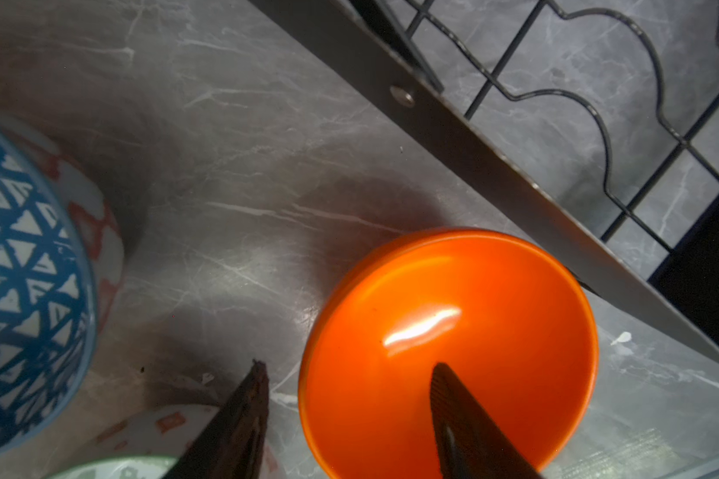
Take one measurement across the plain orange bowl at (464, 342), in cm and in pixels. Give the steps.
True span ≈ 11.1 cm
Edge pixels: (304, 354), (599, 354)
Span in the image = 599 - 304 = 295 px
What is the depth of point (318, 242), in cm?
14.9
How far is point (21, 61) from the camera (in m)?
0.120
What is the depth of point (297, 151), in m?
0.138
